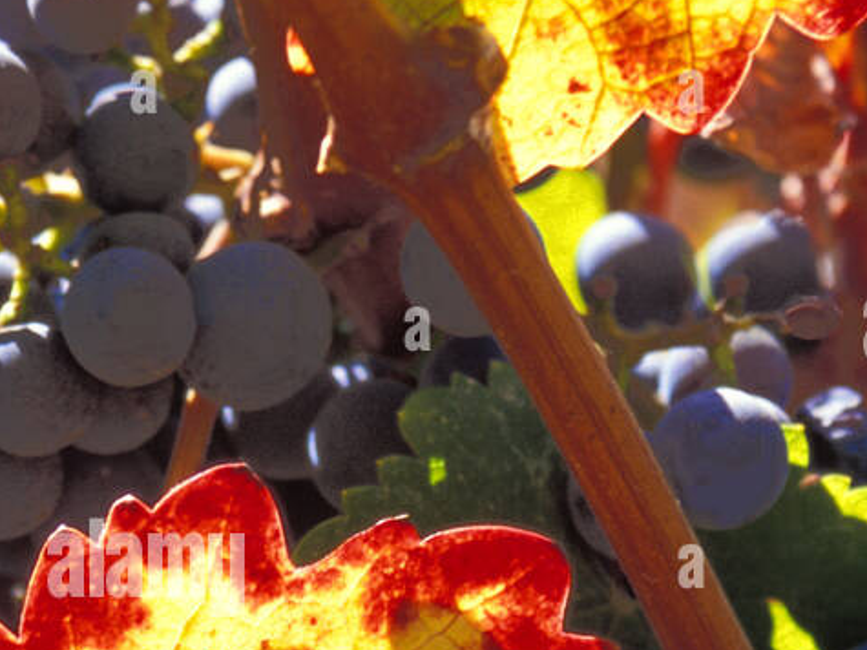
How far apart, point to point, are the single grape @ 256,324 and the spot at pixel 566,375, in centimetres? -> 3.5 centimetres.
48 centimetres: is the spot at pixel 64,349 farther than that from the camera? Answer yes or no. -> No.
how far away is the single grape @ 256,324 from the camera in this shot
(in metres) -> 0.229 metres.
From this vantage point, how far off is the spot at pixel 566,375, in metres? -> 0.201 metres.
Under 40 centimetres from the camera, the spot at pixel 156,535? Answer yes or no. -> Yes.
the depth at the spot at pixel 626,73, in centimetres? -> 21.2 centimetres.
